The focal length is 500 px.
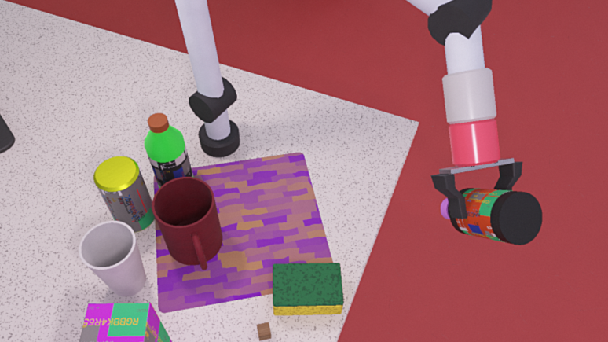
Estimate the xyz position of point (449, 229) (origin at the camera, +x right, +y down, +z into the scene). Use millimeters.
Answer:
(488, 195, 1695)

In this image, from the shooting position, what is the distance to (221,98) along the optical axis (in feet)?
2.66

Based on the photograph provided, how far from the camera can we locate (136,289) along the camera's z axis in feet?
2.39

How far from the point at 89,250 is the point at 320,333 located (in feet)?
1.12

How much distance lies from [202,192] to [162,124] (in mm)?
116

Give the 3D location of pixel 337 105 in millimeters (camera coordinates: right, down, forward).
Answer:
(65, -128, 988)

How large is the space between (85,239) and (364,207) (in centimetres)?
43.4

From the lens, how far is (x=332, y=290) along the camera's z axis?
0.71m

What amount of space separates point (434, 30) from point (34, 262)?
672 mm

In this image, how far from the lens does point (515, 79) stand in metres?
2.16

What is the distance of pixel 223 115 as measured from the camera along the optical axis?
84.5 cm

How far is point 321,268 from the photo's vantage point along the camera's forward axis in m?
0.73

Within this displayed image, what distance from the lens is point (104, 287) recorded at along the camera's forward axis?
74.3 cm

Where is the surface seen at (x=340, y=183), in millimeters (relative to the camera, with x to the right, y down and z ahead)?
(63, 22, 872)

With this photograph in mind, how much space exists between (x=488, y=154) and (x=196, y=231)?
395 millimetres

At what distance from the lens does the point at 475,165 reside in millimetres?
607

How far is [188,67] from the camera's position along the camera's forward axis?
104.9cm
